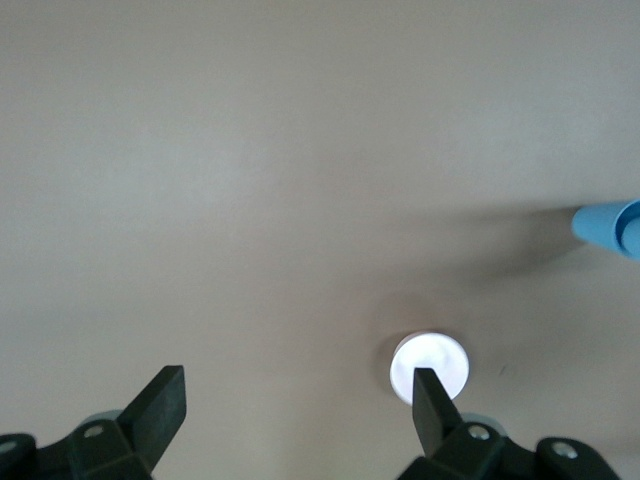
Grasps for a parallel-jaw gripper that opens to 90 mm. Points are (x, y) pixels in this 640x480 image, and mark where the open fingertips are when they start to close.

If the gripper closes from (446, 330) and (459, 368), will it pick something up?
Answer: No

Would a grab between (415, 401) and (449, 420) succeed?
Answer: No

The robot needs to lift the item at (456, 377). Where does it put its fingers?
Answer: [[439, 355], [464, 341]]

